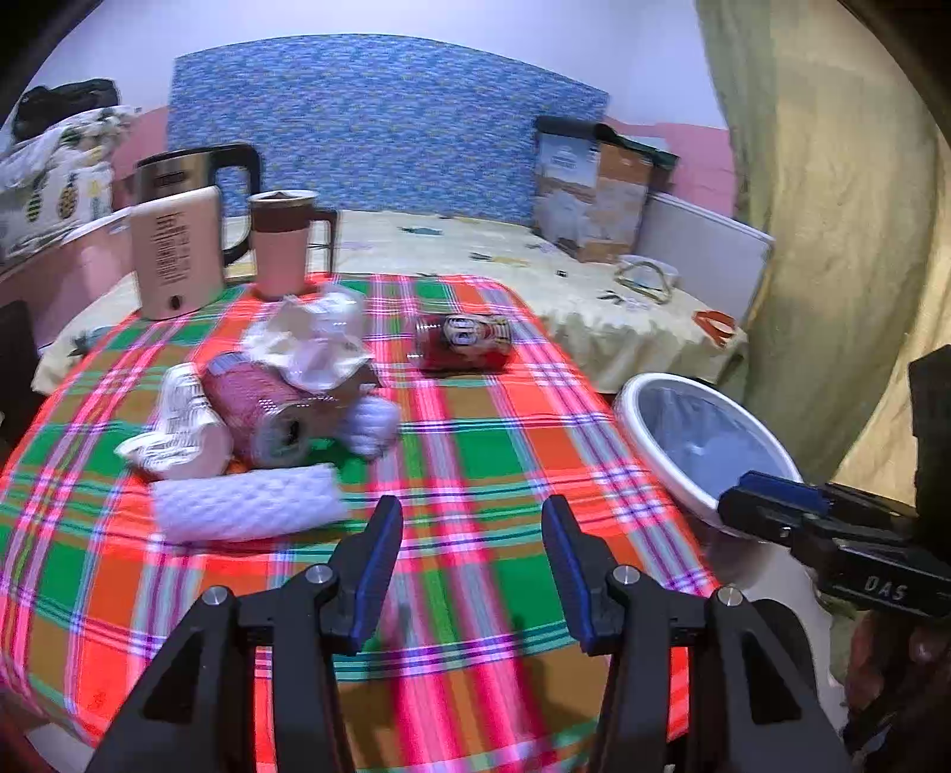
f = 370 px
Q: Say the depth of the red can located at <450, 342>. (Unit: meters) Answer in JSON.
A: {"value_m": 0.305}
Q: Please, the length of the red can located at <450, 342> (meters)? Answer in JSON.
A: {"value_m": 0.085}
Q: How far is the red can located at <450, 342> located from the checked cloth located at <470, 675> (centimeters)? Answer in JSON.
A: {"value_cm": 24.6}
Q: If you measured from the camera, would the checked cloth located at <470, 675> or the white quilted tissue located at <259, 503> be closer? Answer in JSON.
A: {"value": "checked cloth"}
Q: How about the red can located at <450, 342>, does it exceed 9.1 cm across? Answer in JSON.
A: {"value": false}
